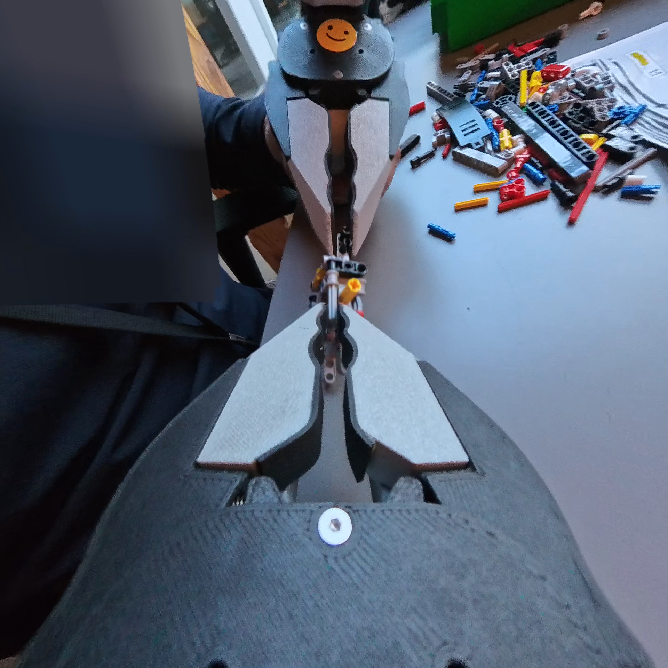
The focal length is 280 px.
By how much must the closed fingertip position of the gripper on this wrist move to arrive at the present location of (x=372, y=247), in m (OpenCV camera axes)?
(0.033, -0.059, 0.085)

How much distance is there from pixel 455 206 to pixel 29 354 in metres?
0.29

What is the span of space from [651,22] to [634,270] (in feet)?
0.89

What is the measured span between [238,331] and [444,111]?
0.30 meters

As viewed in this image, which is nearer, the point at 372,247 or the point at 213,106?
the point at 372,247

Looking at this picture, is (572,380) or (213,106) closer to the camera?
(572,380)

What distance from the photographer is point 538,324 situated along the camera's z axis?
154 millimetres

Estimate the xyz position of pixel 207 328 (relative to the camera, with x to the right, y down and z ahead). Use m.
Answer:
(-0.110, -0.005, 0.243)

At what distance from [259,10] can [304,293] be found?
5.61 meters

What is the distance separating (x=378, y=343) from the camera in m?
0.10

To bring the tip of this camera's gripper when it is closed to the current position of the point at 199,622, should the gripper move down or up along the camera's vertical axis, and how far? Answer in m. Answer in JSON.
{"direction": "down", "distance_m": 0.055}

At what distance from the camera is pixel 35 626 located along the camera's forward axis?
0.646ft

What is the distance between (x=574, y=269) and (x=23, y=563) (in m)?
0.36

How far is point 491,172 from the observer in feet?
0.74

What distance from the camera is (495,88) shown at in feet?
0.85

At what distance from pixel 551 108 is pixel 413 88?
0.20 meters

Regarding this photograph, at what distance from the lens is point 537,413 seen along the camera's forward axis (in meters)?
0.13

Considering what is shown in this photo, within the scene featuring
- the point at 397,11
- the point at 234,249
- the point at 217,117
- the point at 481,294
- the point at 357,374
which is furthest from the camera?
the point at 397,11

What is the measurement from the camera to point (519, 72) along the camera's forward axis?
26.8 centimetres

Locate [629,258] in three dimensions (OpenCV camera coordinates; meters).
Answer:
(0.161, -0.041, 0.153)

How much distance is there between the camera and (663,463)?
11.0cm

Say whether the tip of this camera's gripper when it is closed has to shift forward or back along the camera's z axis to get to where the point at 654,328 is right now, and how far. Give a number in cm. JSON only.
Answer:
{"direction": "back", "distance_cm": 2.0}

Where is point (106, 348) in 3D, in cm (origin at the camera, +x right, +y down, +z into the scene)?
(-15.0, 1.0, 18.5)

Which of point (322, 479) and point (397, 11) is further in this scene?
point (397, 11)

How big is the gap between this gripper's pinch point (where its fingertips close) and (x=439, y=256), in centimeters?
10.2

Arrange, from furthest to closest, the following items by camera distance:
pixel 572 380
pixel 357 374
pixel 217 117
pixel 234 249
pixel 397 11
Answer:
pixel 397 11
pixel 234 249
pixel 217 117
pixel 572 380
pixel 357 374

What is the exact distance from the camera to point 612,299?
0.15 m
